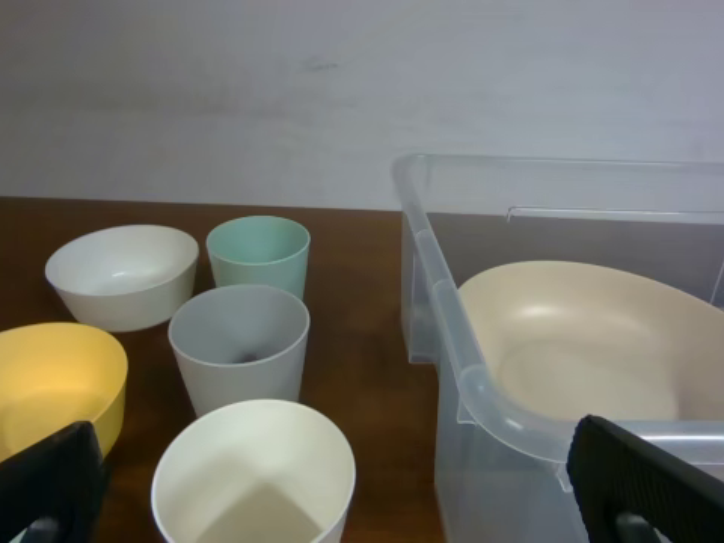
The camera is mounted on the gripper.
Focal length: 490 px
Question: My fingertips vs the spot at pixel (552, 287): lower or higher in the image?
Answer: lower

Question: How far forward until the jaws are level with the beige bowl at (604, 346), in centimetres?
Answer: roughly 22.7 centimetres

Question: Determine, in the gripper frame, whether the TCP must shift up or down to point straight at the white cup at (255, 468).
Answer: down

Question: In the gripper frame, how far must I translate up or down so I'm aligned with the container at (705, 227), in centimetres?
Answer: 7.0 centimetres down

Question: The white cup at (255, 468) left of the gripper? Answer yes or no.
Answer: yes

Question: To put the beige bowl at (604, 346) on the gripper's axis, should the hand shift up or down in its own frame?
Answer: down

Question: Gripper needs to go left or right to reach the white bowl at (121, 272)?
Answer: left

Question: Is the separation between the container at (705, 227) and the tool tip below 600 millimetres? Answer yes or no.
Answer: yes

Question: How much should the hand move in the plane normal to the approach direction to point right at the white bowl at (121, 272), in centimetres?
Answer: 20.5 centimetres left / 12.6 centimetres down

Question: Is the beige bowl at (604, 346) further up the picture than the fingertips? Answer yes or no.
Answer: yes

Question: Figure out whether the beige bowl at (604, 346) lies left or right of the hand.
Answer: right

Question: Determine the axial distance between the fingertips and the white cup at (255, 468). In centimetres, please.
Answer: roughly 9.6 centimetres

